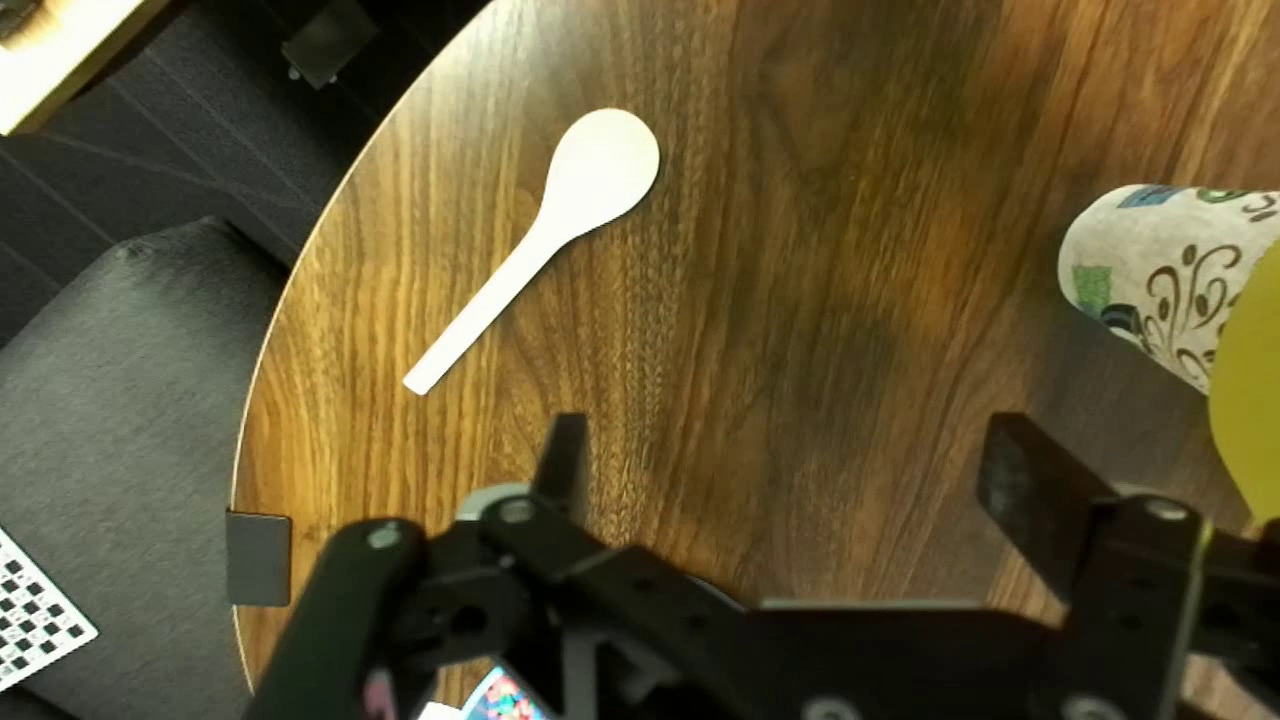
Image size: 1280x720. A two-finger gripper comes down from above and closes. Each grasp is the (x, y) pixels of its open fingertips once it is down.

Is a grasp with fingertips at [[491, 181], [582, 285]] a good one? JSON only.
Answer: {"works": true}

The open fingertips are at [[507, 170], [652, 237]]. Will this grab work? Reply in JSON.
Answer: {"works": true}

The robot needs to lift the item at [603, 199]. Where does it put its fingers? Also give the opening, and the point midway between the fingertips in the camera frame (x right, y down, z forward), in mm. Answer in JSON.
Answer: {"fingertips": [[504, 202], [572, 268]], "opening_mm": 38, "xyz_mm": [-43, -51, 295]}

